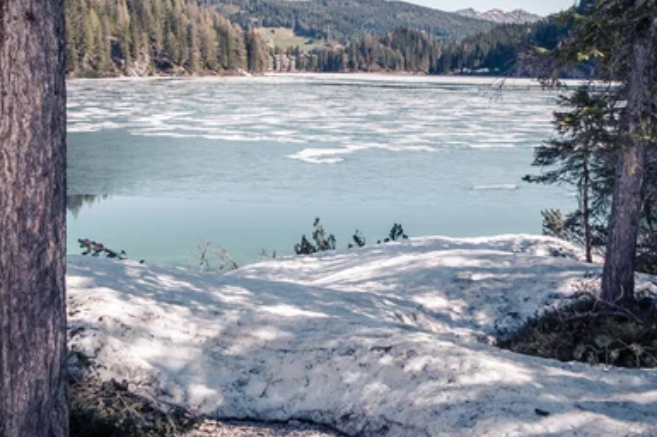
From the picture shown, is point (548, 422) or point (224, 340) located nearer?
point (548, 422)

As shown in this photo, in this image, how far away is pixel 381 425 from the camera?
17.9ft

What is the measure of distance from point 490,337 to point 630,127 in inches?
144

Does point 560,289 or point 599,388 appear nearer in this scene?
point 599,388

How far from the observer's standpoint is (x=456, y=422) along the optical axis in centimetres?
492

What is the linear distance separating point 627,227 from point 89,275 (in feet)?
24.3

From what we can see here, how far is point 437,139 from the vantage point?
3951 cm

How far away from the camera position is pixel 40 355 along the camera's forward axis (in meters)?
4.24

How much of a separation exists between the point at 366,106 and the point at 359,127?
55.3 feet

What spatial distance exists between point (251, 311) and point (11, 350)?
13.1 feet

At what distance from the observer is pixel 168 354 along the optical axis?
675cm

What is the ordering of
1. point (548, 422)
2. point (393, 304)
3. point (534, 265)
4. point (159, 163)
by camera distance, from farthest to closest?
1. point (159, 163)
2. point (534, 265)
3. point (393, 304)
4. point (548, 422)

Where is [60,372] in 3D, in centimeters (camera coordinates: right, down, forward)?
(-183, 106, 440)

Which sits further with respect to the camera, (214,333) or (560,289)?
(560,289)

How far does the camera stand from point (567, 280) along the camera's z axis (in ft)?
37.4

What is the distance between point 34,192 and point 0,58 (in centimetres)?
81

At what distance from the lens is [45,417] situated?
432cm

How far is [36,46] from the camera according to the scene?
384 cm

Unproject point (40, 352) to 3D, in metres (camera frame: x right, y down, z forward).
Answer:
(-1.89, 0.88, 4.23)

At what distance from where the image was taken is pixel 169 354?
6763 mm

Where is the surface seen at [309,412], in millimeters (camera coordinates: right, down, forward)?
(-175, 1796, 5975)

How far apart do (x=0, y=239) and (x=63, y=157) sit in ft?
2.09

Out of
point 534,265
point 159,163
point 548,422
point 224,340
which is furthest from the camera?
point 159,163
